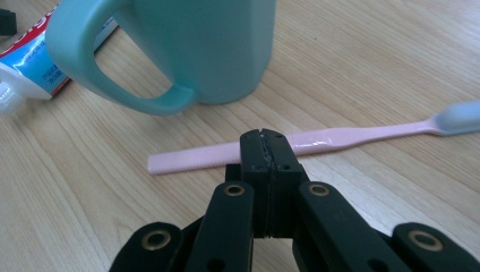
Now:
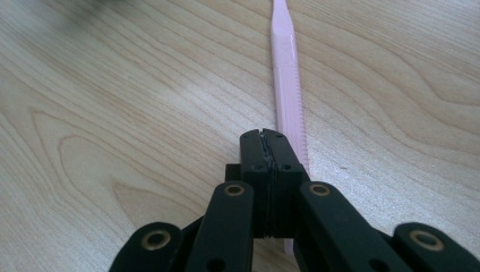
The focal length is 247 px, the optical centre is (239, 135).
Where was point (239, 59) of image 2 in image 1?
hidden
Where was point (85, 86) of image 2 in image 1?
[170, 203]
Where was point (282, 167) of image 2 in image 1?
on the gripper
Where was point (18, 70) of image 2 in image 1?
[105, 172]
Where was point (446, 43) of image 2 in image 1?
out of view
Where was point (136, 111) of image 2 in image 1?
hidden
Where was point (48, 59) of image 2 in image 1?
[133, 164]
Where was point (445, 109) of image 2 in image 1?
out of view
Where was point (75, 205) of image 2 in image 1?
out of view
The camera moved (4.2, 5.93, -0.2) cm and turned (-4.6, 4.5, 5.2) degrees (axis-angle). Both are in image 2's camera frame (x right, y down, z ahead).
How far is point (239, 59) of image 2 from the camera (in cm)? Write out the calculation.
Match in image 1: hidden, so can't triangulate
Depth ≈ 13.4 cm
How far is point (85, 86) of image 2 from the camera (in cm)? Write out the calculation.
Match in image 1: (170, 203)
Lens distortion: small
With the camera's turn undone = (170, 203) rotated by (4.6, -4.5, -5.2) degrees = (156, 190)
Shift in y = 190 - 86 = 104 px
Pixels from centre = 190 - 135 = 55 px
Depth = (focal length · move down - pixels from centre · move ahead) / shift = (247 · 5.93 - 55 · (-0.2)) / 104 = (1464.71 - (-11)) / 104 = 1475.71 / 104 = 14.2 cm
